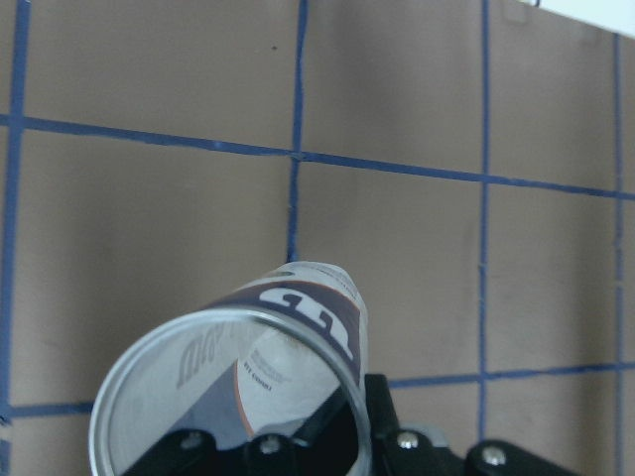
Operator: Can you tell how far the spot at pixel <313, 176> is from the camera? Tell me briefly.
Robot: Approximately 477 millimetres.
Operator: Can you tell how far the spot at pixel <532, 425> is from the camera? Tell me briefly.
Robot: Approximately 578 millimetres.
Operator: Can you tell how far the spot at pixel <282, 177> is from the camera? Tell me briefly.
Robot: Approximately 465 millimetres.
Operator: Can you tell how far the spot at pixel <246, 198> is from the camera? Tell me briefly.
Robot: Approximately 451 millimetres.
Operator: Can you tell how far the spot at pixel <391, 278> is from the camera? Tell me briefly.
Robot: Approximately 508 millimetres.
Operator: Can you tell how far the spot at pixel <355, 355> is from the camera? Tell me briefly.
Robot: Approximately 164 millimetres.
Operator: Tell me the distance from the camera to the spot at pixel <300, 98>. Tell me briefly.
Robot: 473 millimetres, roughly.
